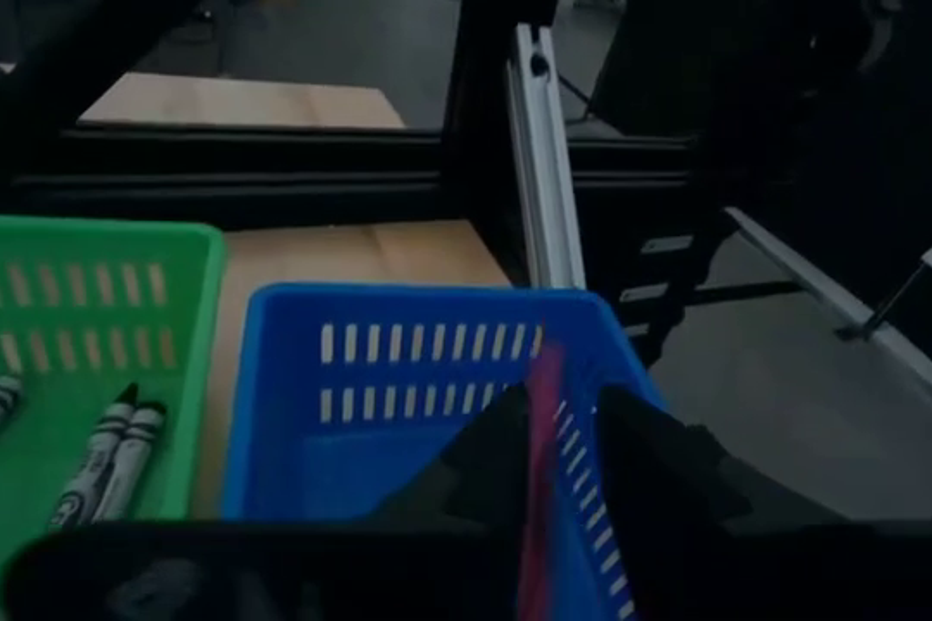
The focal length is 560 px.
The green tray at column 69, row 347 sits 16.6 cm from the gripper's fingertips.
For the fingertips to be even with the small blue tray at column 399, row 388, the arm must advance 7.1 cm.
Measured against the claw, the small blue tray at column 399, row 388 lies left.
